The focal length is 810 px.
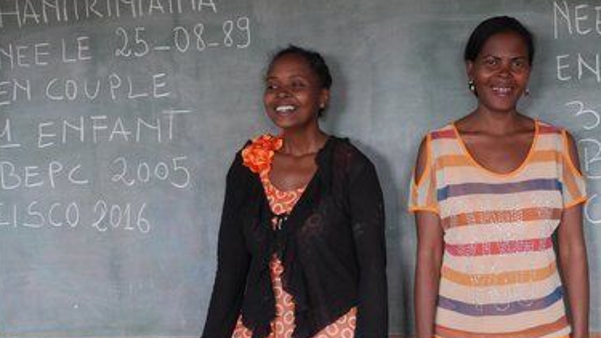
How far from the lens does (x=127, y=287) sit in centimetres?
279

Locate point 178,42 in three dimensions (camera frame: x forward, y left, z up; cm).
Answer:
(271, 40, 42)

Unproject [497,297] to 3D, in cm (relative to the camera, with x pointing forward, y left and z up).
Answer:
(214, -53, -34)

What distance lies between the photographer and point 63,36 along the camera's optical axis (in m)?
2.78

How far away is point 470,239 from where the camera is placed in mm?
2164

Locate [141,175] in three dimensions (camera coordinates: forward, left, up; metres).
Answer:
(2.75, 0.52, -0.02)

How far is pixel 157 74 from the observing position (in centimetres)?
272

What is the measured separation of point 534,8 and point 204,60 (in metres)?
1.08

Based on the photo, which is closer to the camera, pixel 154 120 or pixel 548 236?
pixel 548 236

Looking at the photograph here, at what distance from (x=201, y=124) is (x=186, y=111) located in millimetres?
64

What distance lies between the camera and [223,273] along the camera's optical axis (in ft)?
7.62

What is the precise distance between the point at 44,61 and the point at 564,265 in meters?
1.80

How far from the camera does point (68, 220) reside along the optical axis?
2809 mm

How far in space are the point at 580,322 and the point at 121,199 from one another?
151cm

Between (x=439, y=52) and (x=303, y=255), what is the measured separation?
832 mm

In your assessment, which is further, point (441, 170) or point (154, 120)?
point (154, 120)

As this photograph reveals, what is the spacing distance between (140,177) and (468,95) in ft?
3.64

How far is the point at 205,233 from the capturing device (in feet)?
8.97

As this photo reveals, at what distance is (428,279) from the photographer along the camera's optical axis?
2210 mm

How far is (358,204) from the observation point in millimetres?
2221

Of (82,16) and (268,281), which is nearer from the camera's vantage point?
(268,281)
